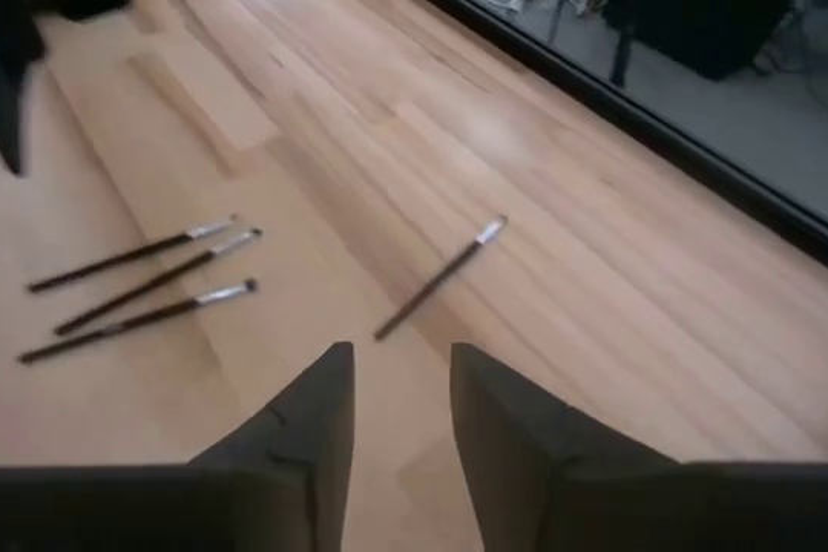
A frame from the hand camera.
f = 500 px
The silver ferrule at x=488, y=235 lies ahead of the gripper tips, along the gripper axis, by 24.6 centimetres.
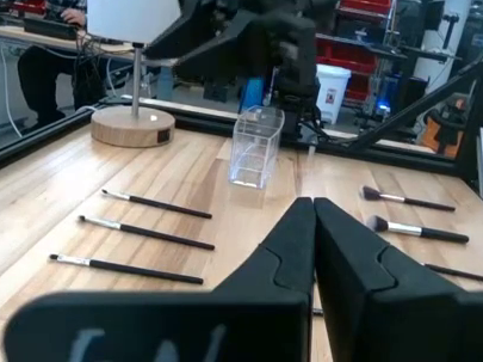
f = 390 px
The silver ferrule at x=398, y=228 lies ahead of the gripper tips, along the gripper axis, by 34.9 centimetres.
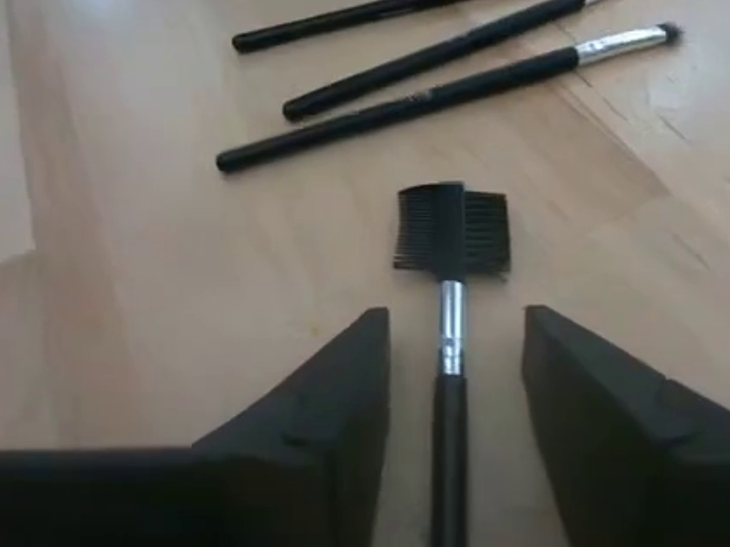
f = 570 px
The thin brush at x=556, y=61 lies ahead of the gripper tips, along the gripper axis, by 6.9 centimetres.
